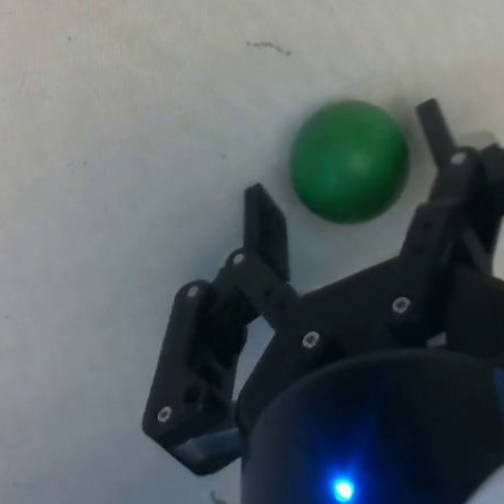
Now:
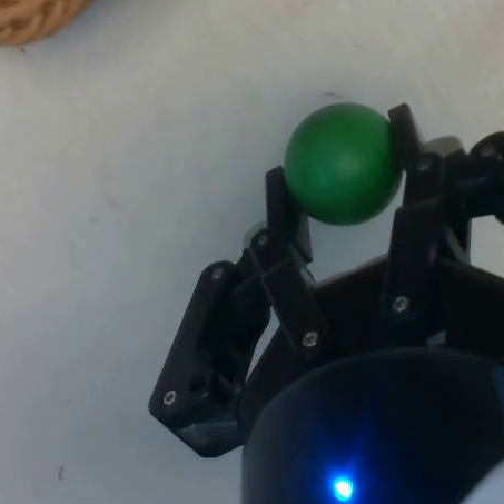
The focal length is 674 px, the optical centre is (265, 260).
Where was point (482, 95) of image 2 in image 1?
[456, 37]
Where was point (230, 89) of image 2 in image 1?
[108, 50]
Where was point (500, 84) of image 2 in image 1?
[479, 20]
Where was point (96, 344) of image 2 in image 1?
out of view
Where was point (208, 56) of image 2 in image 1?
[68, 2]
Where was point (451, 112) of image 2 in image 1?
[416, 65]
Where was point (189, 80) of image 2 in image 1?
[45, 41]
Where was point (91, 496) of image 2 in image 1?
out of view
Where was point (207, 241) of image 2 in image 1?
[105, 263]
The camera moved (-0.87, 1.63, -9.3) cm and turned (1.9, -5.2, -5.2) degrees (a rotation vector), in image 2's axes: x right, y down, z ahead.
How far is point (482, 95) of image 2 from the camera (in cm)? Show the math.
Match in image 1: (456, 37)
Lens distortion: small
Without the rotation = (456, 37) rotated by (-1.9, 5.2, 5.2) degrees = (541, 76)
Shift in x = 541 - 482 = 59 px
Pixels from centre = 541 - 265 = 276 px
Depth = (focal length * move right - pixels from centre * move ahead) / shift = (674 * (-0.87) - 276 * (-9.3)) / 59 = (-586.38 - (-2566.8)) / 59 = 1980.42 / 59 = 33.6 cm
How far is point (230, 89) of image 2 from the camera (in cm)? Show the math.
Match in image 1: (108, 50)
Lens distortion: small
Without the rotation = (108, 50) rotated by (-1.9, 5.2, 5.2) degrees = (191, 67)
Shift in x = 191 - 230 = -39 px
Pixels from centre = 191 - 265 = -74 px
Depth = (focal length * move right - pixels from centre * move ahead) / shift = (674 * (-0.87) - (-74) * (-9.3)) / (-39) = (-586.38 - 688.2) / (-39) = -1274.58 / (-39) = 32.7 cm
